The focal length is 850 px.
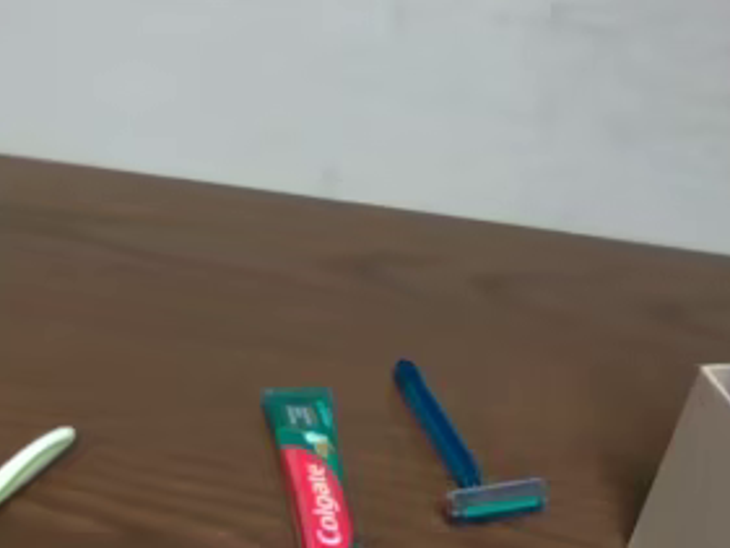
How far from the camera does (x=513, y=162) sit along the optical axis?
60.3 centimetres

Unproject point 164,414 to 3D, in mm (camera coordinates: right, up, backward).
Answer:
(-93, -66, -388)

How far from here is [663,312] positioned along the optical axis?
533mm

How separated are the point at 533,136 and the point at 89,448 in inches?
14.63

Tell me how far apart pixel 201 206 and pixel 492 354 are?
0.243 meters

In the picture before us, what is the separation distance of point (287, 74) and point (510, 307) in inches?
8.80

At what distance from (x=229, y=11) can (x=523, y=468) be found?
0.362 metres

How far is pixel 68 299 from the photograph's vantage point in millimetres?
467

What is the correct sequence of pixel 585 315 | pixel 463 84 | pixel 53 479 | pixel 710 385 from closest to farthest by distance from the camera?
pixel 710 385 < pixel 53 479 < pixel 585 315 < pixel 463 84

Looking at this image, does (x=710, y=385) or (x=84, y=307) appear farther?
(x=84, y=307)

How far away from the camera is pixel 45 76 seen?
60.4 centimetres

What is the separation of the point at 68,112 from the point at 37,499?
0.360 meters

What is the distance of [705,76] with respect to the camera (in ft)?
1.849

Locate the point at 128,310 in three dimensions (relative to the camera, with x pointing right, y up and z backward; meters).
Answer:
(-0.131, -0.021, -0.466)

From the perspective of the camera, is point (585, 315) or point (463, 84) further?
point (463, 84)

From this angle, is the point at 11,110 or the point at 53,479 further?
the point at 11,110

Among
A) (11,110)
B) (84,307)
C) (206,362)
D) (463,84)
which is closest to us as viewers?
(206,362)

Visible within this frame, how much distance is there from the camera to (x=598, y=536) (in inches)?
13.75

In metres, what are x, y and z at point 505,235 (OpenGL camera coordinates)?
(0.100, 0.027, -0.611)

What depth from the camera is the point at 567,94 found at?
0.577 m

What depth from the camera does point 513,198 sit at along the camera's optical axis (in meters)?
0.616

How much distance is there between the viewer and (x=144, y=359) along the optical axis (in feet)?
1.392

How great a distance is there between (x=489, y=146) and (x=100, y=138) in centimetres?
28.2
